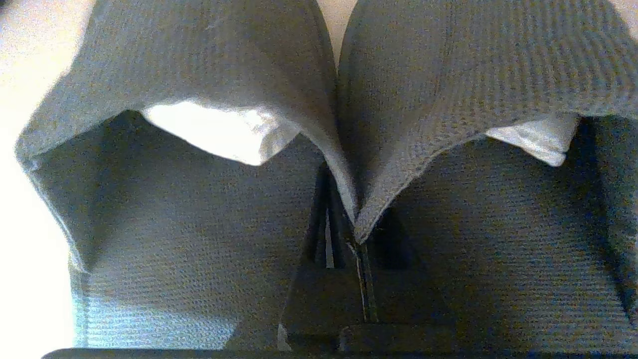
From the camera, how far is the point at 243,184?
13.7 centimetres

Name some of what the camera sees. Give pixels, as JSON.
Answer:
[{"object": "grey-blue insoles", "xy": [189, 259]}]
